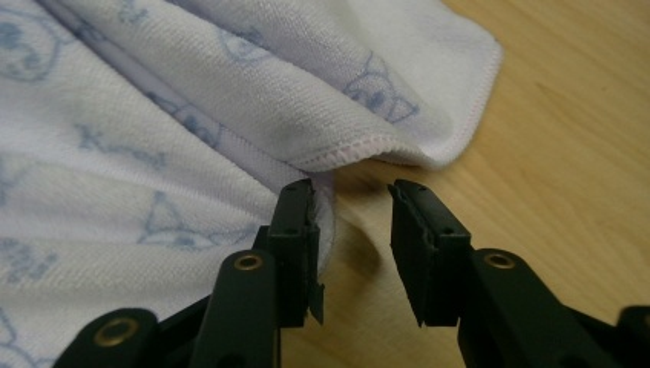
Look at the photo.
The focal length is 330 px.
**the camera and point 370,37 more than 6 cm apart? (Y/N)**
Y

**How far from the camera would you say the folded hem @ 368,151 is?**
9.0 cm

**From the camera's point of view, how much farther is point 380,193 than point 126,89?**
3.6 cm

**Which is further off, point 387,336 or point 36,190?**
point 387,336

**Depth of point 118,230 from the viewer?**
8.4 cm

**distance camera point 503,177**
14.5 cm

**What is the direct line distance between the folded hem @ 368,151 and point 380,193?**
4.0 cm

